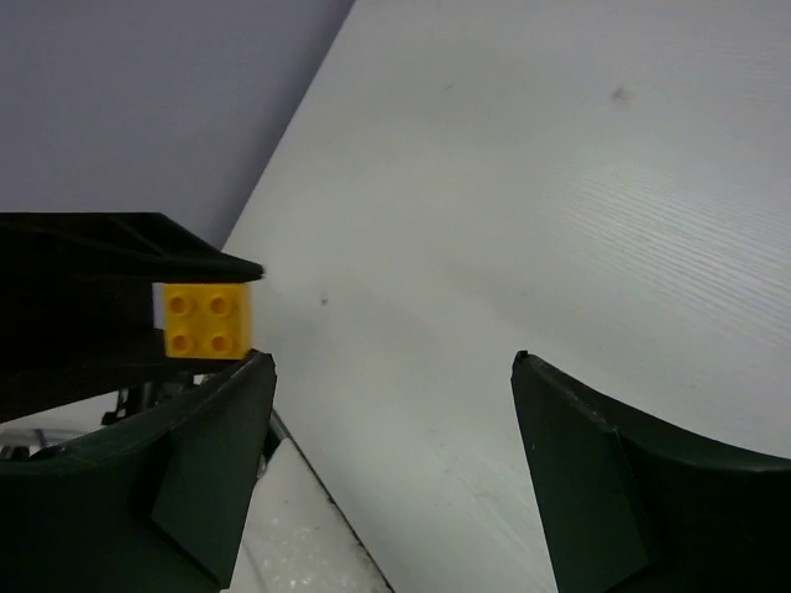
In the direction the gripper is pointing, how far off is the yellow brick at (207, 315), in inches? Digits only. 1.6
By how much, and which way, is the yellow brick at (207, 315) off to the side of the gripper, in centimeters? left: 7.5
